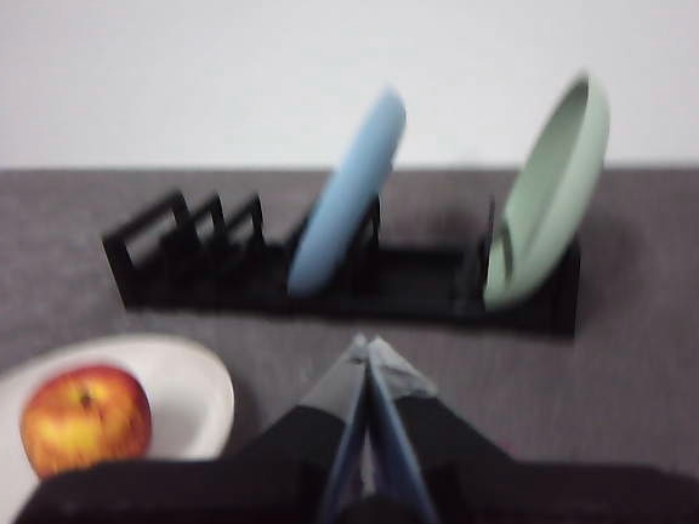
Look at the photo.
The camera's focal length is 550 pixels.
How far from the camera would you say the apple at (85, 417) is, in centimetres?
Depth: 31.2 cm.
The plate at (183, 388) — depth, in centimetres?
I'd estimate 41.0 cm.
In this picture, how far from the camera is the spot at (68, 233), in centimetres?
Somewhere near 71.5 cm.
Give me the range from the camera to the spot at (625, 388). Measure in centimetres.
The depth is 37.3 cm.
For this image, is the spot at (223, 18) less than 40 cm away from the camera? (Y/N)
N
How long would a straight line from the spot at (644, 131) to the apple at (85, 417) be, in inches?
Estimated: 28.3 in.
